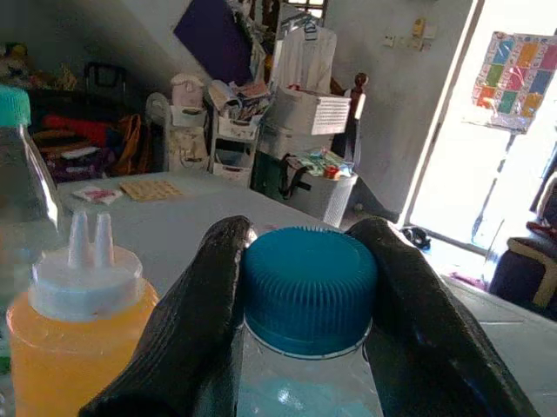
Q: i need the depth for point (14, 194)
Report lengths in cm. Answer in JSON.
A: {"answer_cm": 17.6}
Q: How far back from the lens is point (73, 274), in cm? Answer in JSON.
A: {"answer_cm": 12.0}
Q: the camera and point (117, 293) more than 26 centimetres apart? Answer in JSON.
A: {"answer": false}
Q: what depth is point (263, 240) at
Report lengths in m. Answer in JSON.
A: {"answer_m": 0.084}
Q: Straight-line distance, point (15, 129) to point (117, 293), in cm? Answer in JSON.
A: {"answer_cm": 11.4}
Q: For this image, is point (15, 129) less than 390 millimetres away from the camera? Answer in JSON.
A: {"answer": true}
